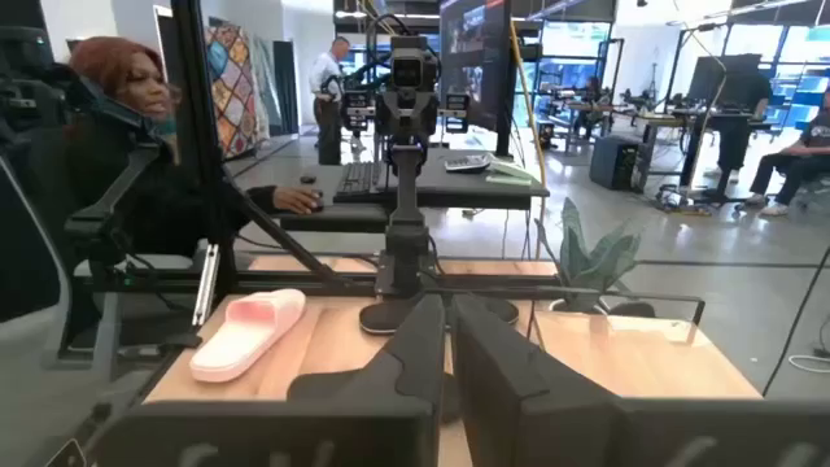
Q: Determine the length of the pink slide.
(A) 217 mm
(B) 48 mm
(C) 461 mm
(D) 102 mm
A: (A)
